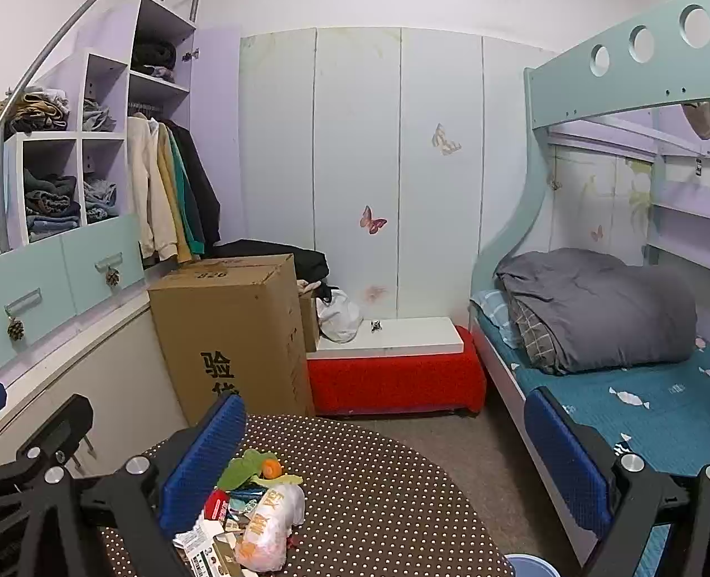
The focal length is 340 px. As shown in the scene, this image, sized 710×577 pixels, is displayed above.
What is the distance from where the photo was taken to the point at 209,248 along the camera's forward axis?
1.30 metres

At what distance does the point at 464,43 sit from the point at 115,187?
1596 millimetres

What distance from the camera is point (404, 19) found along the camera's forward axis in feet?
4.07

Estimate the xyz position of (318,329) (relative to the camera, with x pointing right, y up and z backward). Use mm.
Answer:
(-160, -179, -1510)

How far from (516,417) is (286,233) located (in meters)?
1.26

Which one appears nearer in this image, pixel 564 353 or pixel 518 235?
pixel 564 353

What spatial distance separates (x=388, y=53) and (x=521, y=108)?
676 millimetres

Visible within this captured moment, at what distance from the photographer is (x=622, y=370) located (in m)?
0.98

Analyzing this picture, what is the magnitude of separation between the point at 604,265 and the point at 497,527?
48.58 inches

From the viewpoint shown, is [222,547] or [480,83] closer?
[222,547]

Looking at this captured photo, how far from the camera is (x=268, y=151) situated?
1476 mm

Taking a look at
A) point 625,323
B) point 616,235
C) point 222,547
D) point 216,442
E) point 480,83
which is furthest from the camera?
point 616,235

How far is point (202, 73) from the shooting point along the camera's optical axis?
4.176ft

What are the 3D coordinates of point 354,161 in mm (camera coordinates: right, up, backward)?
(-10, 572, -1484)

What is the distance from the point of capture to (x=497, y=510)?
95.4 cm

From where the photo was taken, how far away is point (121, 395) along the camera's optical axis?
806 millimetres

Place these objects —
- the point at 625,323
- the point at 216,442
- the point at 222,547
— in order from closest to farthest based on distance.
the point at 216,442 < the point at 222,547 < the point at 625,323

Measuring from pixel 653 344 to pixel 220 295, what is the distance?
1515 millimetres

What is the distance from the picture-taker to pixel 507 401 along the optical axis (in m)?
1.14

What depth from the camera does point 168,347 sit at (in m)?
1.02

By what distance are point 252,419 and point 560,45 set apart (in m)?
2.02

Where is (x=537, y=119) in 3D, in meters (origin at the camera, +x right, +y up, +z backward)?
(0.812, 0.782, -1.271)

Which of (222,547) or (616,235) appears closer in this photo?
(222,547)
